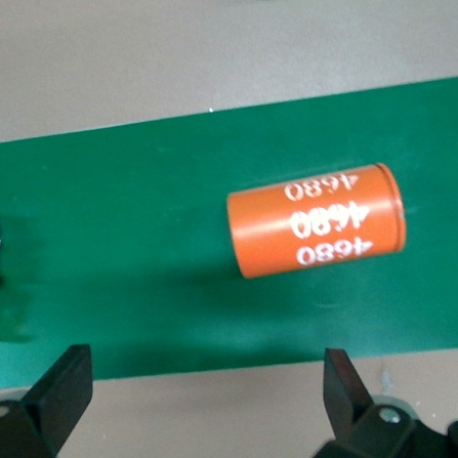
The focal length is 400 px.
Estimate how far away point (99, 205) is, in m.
0.23
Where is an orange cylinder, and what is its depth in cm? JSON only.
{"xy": [340, 216], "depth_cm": 18.0}
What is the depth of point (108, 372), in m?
0.23
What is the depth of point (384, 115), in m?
0.21
